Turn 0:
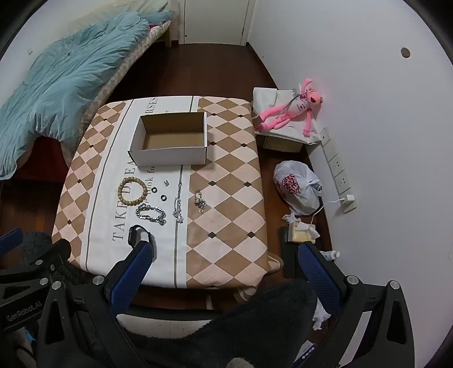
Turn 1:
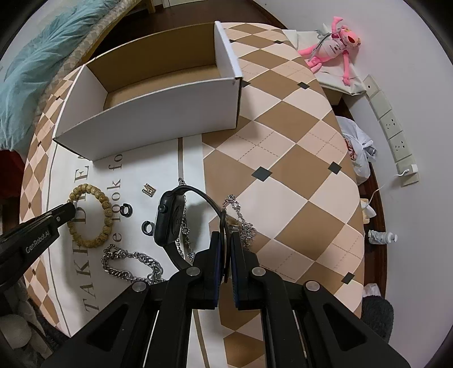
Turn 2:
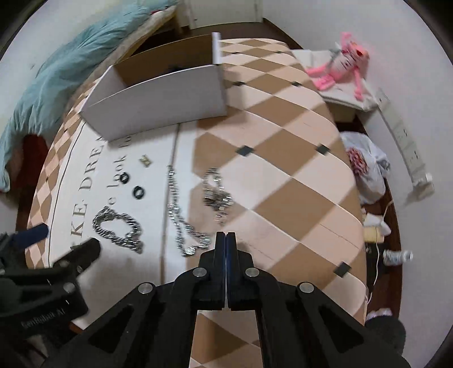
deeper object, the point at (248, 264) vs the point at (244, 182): the point at (244, 182)
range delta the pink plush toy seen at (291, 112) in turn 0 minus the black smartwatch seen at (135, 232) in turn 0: 53.1 cm
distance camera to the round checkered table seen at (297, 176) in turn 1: 16.0 cm
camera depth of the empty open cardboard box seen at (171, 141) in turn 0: 44.3 cm
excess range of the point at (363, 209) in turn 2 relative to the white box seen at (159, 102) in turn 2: 35.2 cm
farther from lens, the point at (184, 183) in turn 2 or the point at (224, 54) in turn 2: the point at (224, 54) in turn 2
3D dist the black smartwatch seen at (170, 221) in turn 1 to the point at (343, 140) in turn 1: 20.5 cm
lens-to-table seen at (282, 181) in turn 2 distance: 15.4 cm
